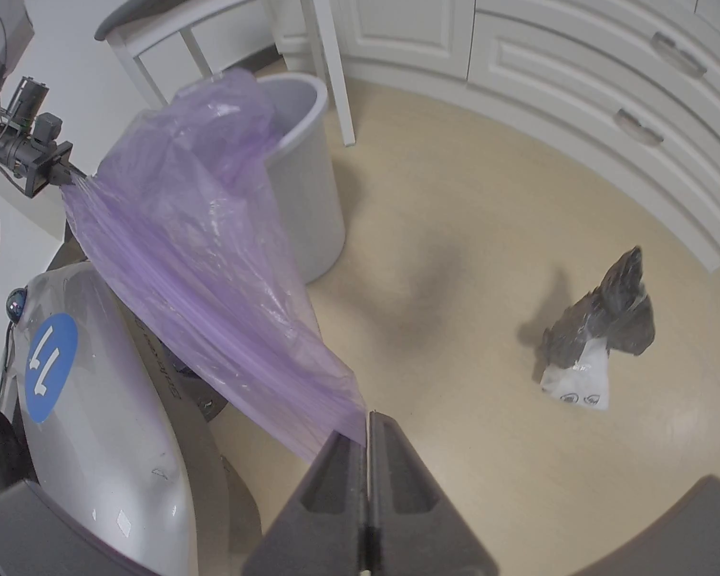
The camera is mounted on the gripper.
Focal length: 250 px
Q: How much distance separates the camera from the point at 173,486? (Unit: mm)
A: 99 mm or so.
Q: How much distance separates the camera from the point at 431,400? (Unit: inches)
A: Somewhere near 11.8 in.
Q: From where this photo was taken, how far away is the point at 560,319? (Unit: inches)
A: Maybe 9.7 in.
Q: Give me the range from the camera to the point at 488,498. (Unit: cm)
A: 23.5 cm.
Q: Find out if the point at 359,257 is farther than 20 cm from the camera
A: Yes
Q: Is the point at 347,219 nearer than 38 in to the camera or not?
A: Yes
